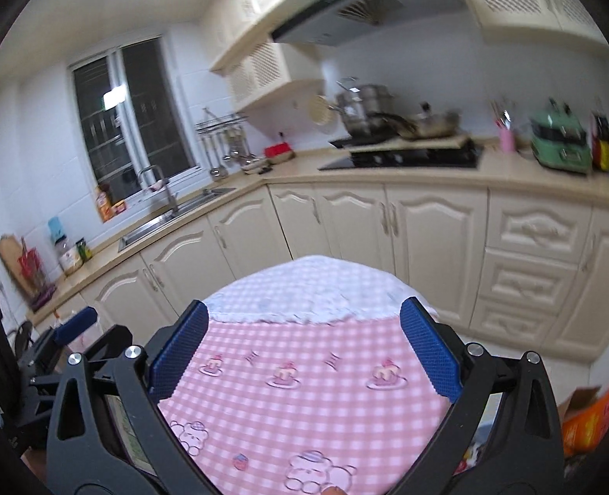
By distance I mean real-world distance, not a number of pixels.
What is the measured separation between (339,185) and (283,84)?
31.94 inches

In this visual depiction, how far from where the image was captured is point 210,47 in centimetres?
131.7

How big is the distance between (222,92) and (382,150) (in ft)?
5.008

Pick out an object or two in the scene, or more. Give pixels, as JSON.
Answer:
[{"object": "pale blue bin", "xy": [485, 433]}, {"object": "cardboard box", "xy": [587, 417]}]

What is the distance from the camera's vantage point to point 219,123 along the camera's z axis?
1.692m

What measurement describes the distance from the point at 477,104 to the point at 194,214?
62.68 inches

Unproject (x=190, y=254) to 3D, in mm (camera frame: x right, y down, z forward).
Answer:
(-623, 47, 1213)

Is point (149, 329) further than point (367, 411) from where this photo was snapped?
Yes

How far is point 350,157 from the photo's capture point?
1.242 metres

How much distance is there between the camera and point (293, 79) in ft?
3.934

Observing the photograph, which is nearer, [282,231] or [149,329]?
[149,329]

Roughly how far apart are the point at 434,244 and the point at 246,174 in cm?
156.0

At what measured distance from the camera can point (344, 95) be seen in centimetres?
99.9

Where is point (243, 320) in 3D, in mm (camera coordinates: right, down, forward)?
(-127, 155, 476)

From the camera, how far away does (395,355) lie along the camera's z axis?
12.32 inches

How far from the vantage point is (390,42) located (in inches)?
35.55

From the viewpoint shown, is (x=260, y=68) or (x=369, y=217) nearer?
(x=369, y=217)

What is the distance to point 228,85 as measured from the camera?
162.4 cm
